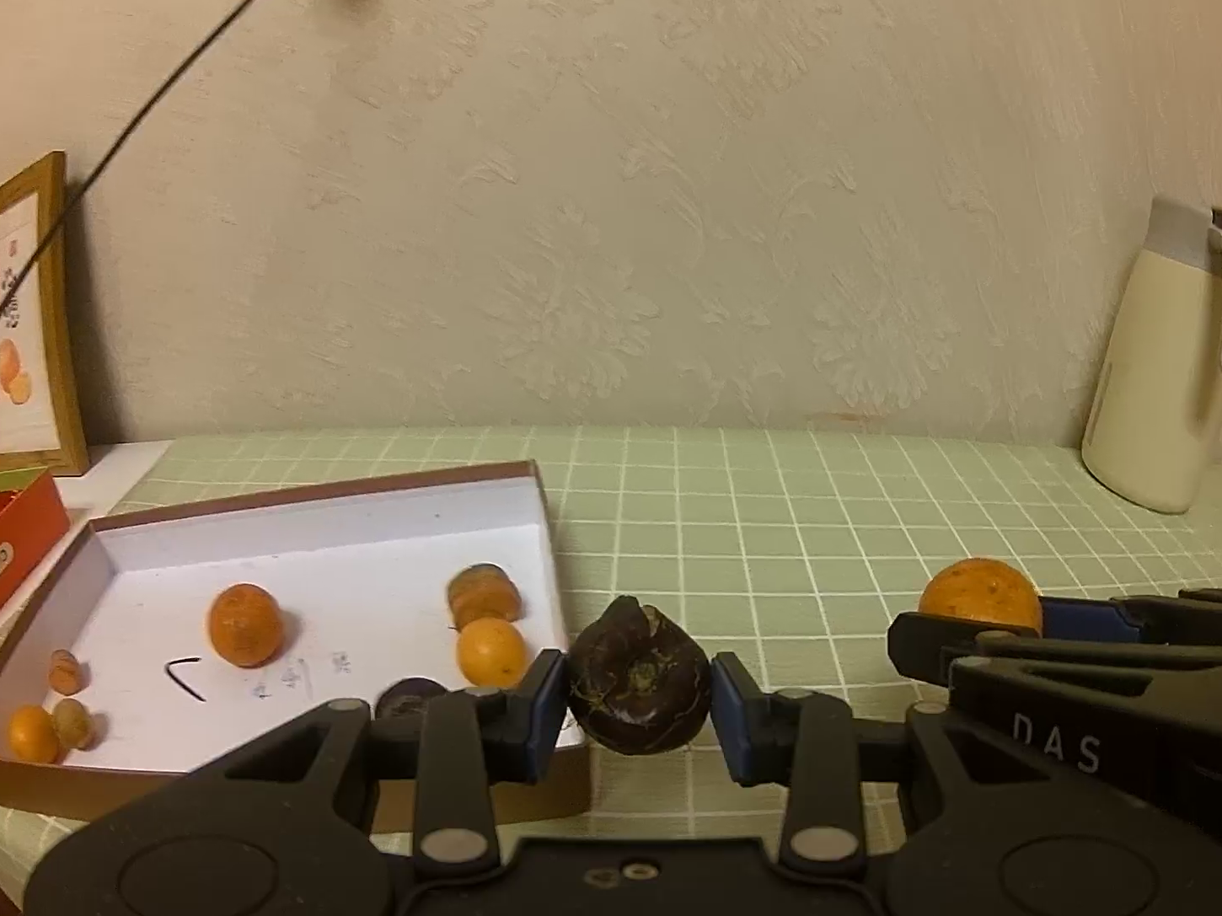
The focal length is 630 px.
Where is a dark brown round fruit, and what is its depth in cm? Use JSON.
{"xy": [640, 688], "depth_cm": 14.2}
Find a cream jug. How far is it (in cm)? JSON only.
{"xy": [1163, 367], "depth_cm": 36.9}
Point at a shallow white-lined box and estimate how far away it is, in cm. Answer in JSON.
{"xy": [320, 527], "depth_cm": 35.5}
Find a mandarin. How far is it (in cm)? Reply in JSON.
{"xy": [246, 624], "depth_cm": 26.1}
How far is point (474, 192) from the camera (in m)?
0.435
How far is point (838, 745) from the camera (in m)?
0.084
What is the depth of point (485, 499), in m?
0.370
